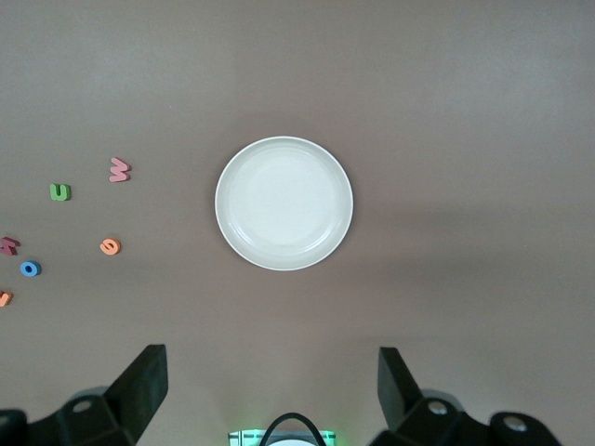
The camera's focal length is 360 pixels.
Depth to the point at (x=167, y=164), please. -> 524 mm
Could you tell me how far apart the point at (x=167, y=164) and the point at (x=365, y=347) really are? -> 435 mm
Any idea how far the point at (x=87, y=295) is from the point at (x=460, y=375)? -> 647 mm
